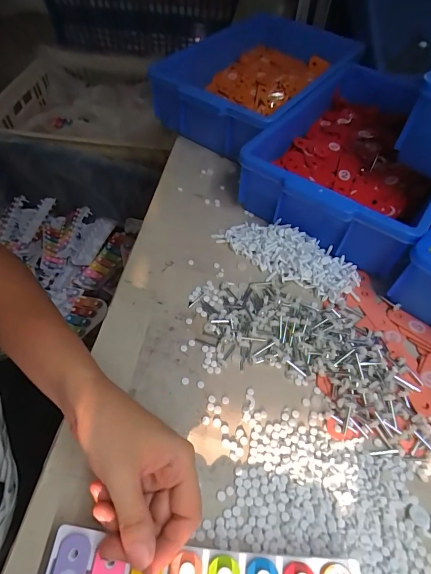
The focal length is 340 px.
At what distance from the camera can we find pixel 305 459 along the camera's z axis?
12.55 inches

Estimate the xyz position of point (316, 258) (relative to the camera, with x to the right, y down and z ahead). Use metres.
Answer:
(0.128, -0.036, 0.433)

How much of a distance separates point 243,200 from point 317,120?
0.209 m

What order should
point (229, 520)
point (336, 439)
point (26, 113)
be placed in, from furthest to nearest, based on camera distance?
point (26, 113)
point (336, 439)
point (229, 520)

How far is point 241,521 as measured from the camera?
291 millimetres

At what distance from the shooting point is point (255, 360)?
37.5cm

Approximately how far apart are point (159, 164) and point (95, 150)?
196 mm

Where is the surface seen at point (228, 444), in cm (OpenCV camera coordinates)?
(1.3, 15.1, 32.6)

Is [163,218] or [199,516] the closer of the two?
[199,516]

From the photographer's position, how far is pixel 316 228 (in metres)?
0.439

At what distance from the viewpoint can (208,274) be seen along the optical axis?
44.2 cm

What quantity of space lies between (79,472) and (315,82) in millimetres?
604

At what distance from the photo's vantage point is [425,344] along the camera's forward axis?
38.8 cm

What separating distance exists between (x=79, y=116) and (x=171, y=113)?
2.770 feet

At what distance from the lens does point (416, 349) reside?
15.37 inches

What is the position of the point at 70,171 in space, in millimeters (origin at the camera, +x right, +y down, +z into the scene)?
(-426, -340, 1002)

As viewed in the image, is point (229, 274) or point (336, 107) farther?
point (336, 107)

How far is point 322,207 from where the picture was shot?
0.398 m

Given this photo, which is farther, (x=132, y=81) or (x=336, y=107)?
(x=132, y=81)

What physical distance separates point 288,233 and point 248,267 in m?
0.070

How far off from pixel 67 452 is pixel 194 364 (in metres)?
0.145

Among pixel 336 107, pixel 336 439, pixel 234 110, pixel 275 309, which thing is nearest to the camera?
pixel 336 439

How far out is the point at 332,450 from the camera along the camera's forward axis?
0.325 meters
